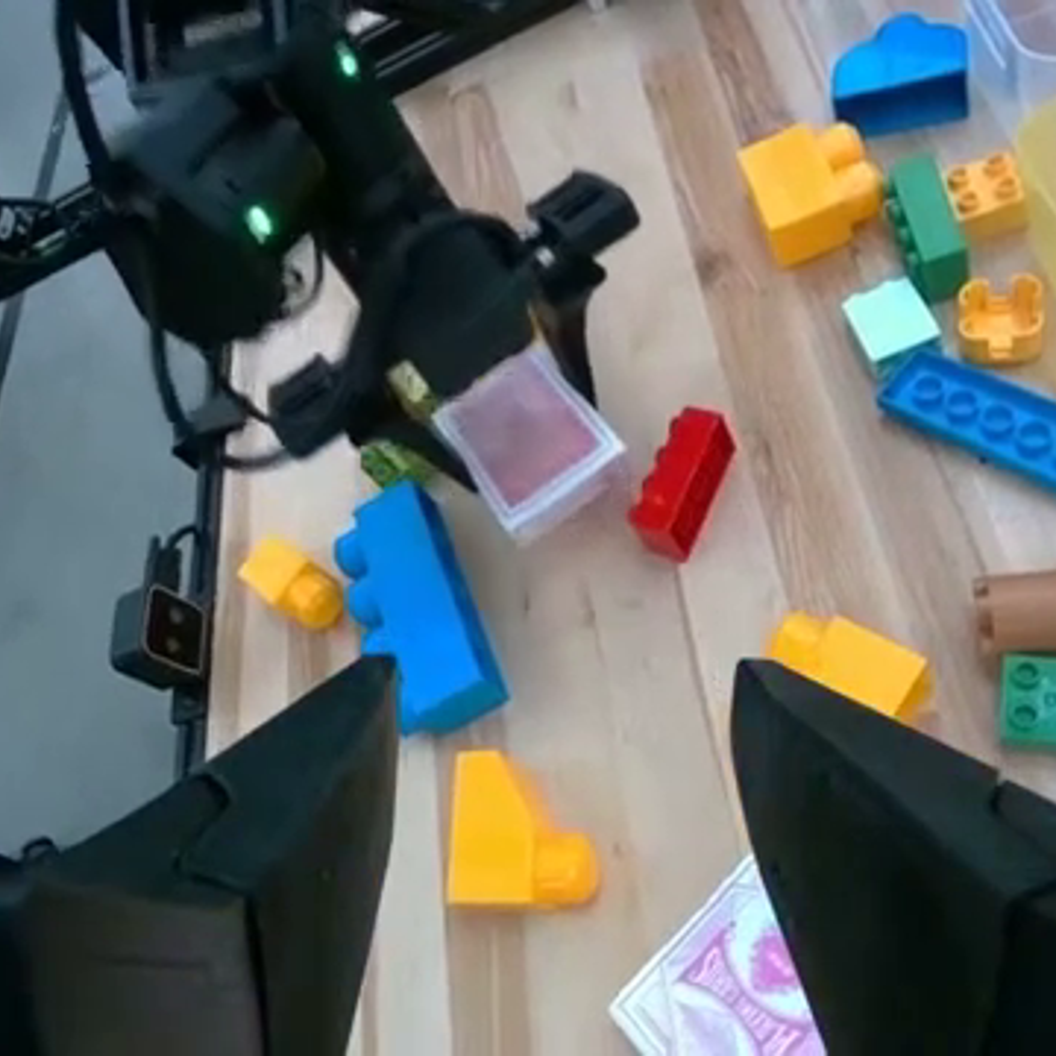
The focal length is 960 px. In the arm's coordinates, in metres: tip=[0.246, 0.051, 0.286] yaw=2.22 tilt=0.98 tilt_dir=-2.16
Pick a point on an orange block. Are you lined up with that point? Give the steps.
Orange block: pixel (520, 863)
Spot straight below the gripper: (868, 973)
Gap right in the image ≈ -0.122 m
Gap up in the image ≈ 0.044 m
Image right, in the arm's axes = (cos(yaw), sin(yaw)) = (cos(2.22), sin(2.22)) = (-0.605, 0.797)
Image up, in the arm's axes = (-sin(yaw), cos(yaw)) = (-0.797, -0.605)
Move = gap right × image right + gap up × image up = -0.122 × (-0.605, 0.797) + 0.044 × (-0.797, -0.605) = (0.039, -0.124) m
New position = tip + move = (0.246, 0.051) + (0.039, -0.124) = (0.285, -0.073) m
Length of the move = √(0.039² + (-0.124)²) = 0.130 m
Lined up (within 0.02 m)? 0.130 ≥ 0.02, so no
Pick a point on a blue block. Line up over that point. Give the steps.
Blue block: pixel (409, 596)
Spot straight below the gripper: (868, 973)
Gap right in the image ≈ -0.179 m
Gap up in the image ≈ 0.176 m
Image right, in the arm's axes = (cos(yaw), sin(yaw)) = (cos(2.22), sin(2.22)) = (-0.605, 0.797)
Image up, in the arm's axes = (-sin(yaw), cos(yaw)) = (-0.797, -0.605)
Move = gap right × image right + gap up × image up = -0.179 × (-0.605, 0.797) + 0.176 × (-0.797, -0.605) = (-0.032, -0.249) m
New position = tip + move = (0.246, 0.051) + (-0.032, -0.249) = (0.214, -0.198) m
Length of the move = √((-0.032)² + (-0.249)²) = 0.251 m
Lined up before moving (within 0.02 m)? 0.251 ≥ 0.02, so no
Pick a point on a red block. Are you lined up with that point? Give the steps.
Red block: pixel (696, 453)
Spot straight below the gripper: (868, 973)
Gap right in the image ≈ -0.029 m
Gap up in the image ≈ 0.215 m
Image right, in the arm's axes = (cos(yaw), sin(yaw)) = (cos(2.22), sin(2.22)) = (-0.605, 0.797)
Image up, in the arm's axes = (-sin(yaw), cos(yaw)) = (-0.797, -0.605)
Move = gap right × image right + gap up × image up = -0.029 × (-0.605, 0.797) + 0.215 × (-0.797, -0.605) = (-0.154, -0.153) m
New position = tip + move = (0.246, 0.051) + (-0.154, -0.153) = (0.092, -0.102) m
Length of the move = √((-0.154)² + (-0.153)²) = 0.217 m
Lined up (within 0.02 m)? 0.217 ≥ 0.02, so no
